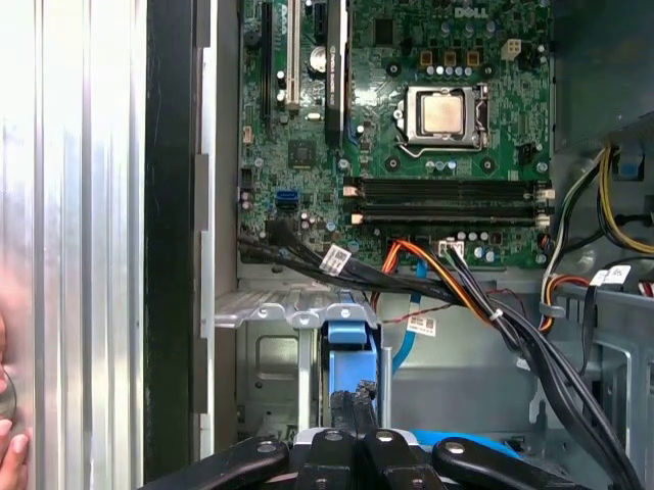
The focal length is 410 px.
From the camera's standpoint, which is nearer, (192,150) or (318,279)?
(192,150)

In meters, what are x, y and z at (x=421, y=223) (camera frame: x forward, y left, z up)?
(0.311, -0.073, 0.021)

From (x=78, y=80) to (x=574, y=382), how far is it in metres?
0.426

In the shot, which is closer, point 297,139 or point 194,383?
point 194,383

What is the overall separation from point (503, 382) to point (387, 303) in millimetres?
144

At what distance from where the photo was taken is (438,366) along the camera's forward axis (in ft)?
1.108

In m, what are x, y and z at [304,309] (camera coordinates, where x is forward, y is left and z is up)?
(0.186, 0.010, -0.027)

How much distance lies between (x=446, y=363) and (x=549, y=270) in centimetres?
11.1

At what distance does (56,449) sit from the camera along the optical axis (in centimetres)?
33.6

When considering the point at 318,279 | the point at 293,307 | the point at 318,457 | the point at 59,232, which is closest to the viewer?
the point at 318,457

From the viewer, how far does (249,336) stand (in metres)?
0.333

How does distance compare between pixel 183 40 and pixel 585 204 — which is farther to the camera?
pixel 585 204

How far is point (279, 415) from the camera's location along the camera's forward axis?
0.331m

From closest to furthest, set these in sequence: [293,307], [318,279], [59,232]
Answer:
[293,307], [318,279], [59,232]

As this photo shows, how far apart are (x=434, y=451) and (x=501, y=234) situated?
0.239 metres

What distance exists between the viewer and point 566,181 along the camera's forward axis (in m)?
0.328

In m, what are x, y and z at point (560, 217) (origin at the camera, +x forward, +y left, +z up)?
(0.315, -0.184, 0.026)

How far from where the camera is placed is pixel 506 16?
1.042 feet

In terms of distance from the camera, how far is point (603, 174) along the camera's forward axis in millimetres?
301

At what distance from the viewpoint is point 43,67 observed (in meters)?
0.333

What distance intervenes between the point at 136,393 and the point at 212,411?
205mm

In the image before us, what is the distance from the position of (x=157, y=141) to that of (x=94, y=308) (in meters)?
0.233

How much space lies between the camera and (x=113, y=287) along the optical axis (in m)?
0.334
